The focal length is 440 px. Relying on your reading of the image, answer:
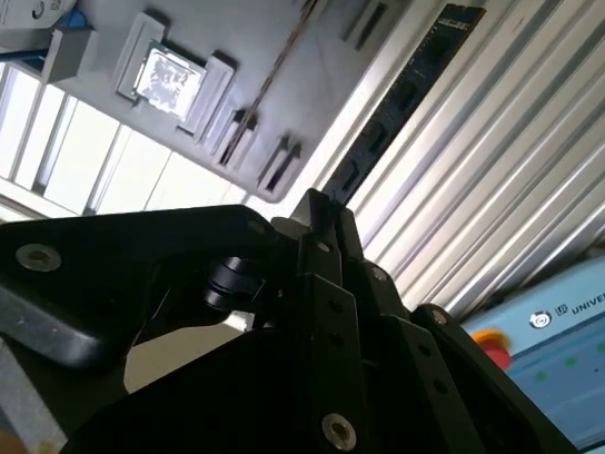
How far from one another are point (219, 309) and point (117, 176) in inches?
10.17

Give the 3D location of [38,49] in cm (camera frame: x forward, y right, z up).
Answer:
(25.0, -14.9, 10.0)

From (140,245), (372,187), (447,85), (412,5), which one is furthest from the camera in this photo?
(372,187)

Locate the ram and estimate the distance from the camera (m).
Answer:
(399, 107), 0.141 m

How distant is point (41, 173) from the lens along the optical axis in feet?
1.074

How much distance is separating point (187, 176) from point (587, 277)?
0.314 metres

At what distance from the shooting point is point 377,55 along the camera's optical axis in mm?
289

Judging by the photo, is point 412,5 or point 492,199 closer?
point 412,5

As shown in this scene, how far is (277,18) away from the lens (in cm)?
27.3

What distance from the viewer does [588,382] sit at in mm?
384

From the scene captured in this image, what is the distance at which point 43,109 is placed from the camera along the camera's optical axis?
306 mm

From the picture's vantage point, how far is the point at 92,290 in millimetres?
71

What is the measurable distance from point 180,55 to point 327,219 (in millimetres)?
194

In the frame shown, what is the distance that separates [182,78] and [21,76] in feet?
0.376

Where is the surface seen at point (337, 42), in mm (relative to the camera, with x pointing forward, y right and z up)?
(280, 22, 117)

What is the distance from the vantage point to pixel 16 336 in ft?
0.219

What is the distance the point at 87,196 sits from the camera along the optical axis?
1.099 feet
